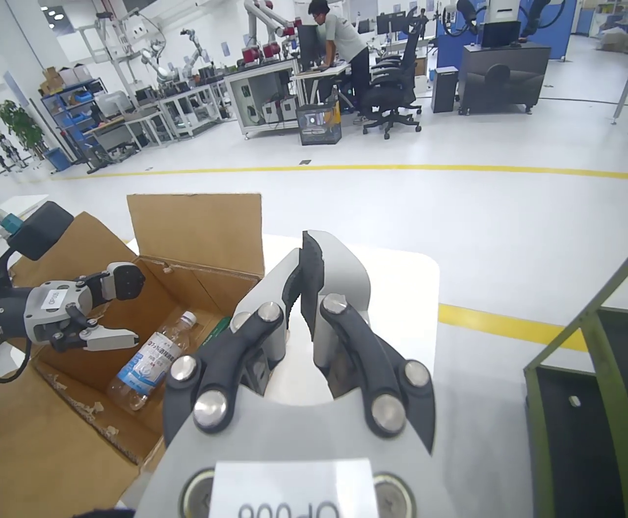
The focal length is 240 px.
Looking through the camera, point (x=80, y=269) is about 387 millimeters away.
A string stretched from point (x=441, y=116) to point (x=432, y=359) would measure 3349 millimeters.
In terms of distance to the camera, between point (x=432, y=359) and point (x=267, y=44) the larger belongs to point (x=267, y=44).
